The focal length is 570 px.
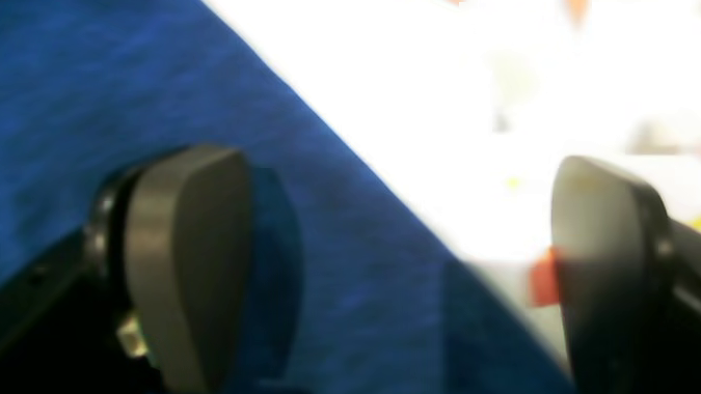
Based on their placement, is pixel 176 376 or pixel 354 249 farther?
pixel 354 249

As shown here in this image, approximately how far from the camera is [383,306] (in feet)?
0.39

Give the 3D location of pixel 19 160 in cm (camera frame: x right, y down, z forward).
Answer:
(-7.2, -0.8, 13.0)

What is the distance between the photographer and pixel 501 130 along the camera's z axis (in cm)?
11.6

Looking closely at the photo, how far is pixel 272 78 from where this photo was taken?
12.3 cm

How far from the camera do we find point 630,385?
7.7cm

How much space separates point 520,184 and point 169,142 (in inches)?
2.92

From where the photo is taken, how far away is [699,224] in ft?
0.36

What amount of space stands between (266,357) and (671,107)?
0.10 meters

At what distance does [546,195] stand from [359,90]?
1.74 inches

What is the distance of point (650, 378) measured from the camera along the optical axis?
0.246ft

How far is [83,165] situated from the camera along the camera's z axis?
0.420ft

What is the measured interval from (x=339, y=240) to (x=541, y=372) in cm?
5.0

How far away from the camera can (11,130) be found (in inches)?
5.16

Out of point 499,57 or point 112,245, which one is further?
point 499,57

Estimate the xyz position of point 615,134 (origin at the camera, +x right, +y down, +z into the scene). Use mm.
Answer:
(54, -13, 113)

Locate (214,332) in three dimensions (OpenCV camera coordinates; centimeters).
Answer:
(-2.0, 2.1, 8.6)

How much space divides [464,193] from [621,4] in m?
0.05

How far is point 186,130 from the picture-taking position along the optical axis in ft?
0.41

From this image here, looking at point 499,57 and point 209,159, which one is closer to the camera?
point 209,159

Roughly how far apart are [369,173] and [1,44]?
8.5cm
